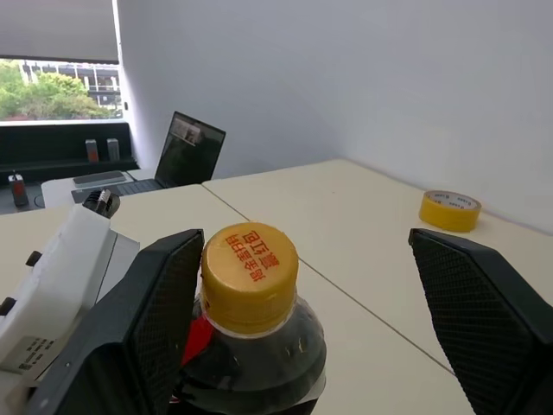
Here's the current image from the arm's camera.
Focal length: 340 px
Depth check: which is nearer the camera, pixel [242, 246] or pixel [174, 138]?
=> Pixel [242, 246].
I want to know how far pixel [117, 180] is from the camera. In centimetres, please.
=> 93.6 centimetres.
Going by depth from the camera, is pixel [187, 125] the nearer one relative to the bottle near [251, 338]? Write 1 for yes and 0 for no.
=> 0
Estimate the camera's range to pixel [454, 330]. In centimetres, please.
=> 8.0 centimetres.
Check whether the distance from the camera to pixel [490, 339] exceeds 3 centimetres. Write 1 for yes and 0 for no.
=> 1
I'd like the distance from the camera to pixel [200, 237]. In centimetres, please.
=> 9.1 centimetres.
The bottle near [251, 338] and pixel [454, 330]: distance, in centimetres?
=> 5.0 centimetres.
